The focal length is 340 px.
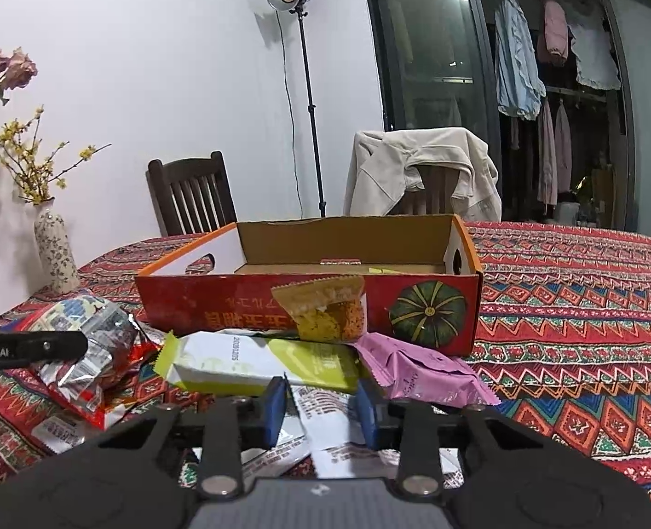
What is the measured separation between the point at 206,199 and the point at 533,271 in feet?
3.618

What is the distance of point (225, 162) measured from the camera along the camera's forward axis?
1.338m

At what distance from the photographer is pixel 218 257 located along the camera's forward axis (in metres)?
0.470

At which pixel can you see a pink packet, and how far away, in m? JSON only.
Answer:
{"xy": [417, 372], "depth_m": 0.184}

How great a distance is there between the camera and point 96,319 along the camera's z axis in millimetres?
203

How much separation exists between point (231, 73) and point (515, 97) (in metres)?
1.962

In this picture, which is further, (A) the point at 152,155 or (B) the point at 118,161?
(A) the point at 152,155

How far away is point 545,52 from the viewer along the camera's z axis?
186.5 centimetres

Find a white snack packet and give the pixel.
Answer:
(325, 414)

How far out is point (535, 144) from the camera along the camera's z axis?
262.8cm

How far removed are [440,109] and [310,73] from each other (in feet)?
2.633

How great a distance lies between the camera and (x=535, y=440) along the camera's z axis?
62 millimetres

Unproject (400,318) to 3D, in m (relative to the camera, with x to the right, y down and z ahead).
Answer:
(0.057, 0.040, 0.252)

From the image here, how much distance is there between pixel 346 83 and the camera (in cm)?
176.6

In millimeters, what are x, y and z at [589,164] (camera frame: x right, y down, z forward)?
(2768, -1158, 2713)

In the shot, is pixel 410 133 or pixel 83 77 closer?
pixel 83 77

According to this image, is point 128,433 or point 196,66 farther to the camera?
point 196,66

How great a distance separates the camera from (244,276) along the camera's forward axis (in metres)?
0.275

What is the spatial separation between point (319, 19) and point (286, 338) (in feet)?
6.712

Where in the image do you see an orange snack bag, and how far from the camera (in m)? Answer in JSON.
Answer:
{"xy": [325, 313], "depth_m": 0.228}
